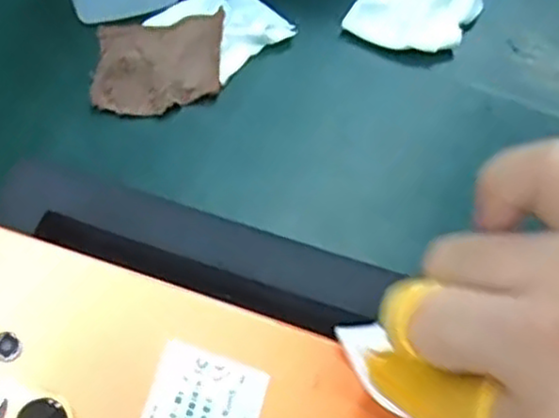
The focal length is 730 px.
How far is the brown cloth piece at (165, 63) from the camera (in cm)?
33.5
